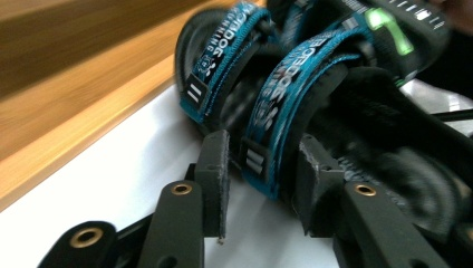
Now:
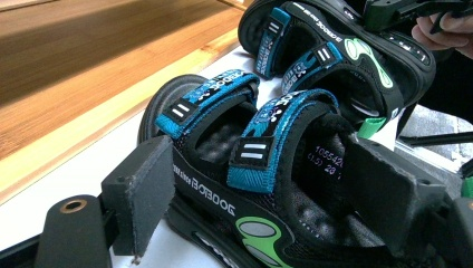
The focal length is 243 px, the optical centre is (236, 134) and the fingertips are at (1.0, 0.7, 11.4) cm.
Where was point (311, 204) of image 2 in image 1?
[355, 138]
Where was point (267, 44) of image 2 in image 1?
[295, 15]
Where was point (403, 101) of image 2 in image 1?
[417, 65]
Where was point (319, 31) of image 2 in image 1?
[345, 2]
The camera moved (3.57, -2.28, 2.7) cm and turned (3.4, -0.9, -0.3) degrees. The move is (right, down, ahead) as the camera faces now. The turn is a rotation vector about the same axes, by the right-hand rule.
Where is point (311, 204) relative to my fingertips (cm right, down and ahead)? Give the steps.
Match in image 1: (355, 138)
Lens distortion: small
Without the rotation = (355, 138) rotated by (-3.4, 0.9, 0.3) degrees = (360, 153)
Parallax in y = 153 - 204 = -51 px
Pixels from centre = 153 - 134 = 19 px
Depth = (focal length * move down - pixels from centre * move ahead) / parallax = (243 * (-2.28) - 19 * 2.7) / (-51) = (-554.04 - 51.3) / (-51) = -605.34 / (-51) = 11.9 cm
Right of the camera = (x - centre x) * depth / focal length = (311 - 236) * 11.9 / 243 = 3.7 cm
Down from the camera = (y - centre y) * depth / focal length = (204 - 134) * 11.9 / 243 = 3.4 cm
From the fingertips = (right, down, depth) - fingertips = (3.7, 3.4, 11.9) - (1.0, 0.7, 11.4) = (2.7, 2.7, 0.5) cm
If I closed now, would that point be between the fingertips? no
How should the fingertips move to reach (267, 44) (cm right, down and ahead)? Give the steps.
Match in image 1: (295, 15)
Lens distortion: small
Without the rotation = (295, 15) rotated by (-3.4, 0.9, 0.3) degrees = (298, 32)
Parallax in x = 298 - 267 = 31 px
Pixels from centre = 298 - 236 = 62 px
Depth = (focal length * move right - pixels from centre * move ahead) / parallax = (243 * 3.57 - 62 * 2.7) / 31 = (867.51 - 167.4) / 31 = 700.11 / 31 = 22.6 cm
Right of the camera = (x - centre x) * depth / focal length = (267 - 236) * 22.6 / 243 = 2.9 cm
Down from the camera = (y - centre y) * depth / focal length = (44 - 134) * 22.6 / 243 = -8.4 cm
From the fingertips = (right, down, depth) - fingertips = (2.9, -8.4, 22.6) - (1.0, 0.7, 11.4) = (1.9, -9.1, 11.2) cm
If I closed now, would that point be between the fingertips? no
